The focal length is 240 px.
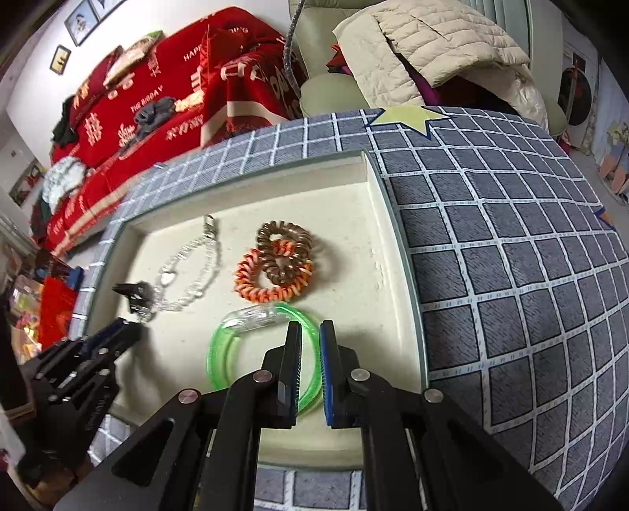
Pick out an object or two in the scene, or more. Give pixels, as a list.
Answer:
- green bangle (229, 344)

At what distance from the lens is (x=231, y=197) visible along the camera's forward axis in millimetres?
218

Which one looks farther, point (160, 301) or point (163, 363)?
point (160, 301)

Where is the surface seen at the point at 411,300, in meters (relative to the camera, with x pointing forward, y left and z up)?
(0.113, -0.052, -0.016)

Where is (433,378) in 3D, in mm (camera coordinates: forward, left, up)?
(116, -73, -63)

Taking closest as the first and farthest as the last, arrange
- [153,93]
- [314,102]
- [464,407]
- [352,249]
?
[464,407]
[352,249]
[314,102]
[153,93]

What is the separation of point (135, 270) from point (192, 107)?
3.596 ft

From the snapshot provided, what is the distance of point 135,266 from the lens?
0.232 meters

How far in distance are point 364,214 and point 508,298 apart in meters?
0.129

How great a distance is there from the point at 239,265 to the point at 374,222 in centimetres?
10.7

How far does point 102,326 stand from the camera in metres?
0.188

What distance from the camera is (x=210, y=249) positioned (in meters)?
0.205

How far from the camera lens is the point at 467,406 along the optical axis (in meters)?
0.100

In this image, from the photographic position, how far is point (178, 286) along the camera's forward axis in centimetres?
19.4

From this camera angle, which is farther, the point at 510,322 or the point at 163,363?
the point at 163,363

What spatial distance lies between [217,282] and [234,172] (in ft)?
0.509

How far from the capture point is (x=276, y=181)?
206mm

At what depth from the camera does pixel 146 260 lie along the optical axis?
22.9 cm
